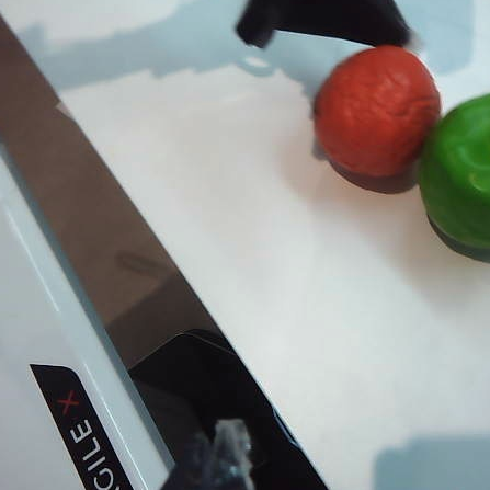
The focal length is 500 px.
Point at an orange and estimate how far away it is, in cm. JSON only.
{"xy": [377, 104], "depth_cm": 27.0}
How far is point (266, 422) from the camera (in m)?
0.937
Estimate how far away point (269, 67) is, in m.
0.377
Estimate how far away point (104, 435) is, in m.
0.323
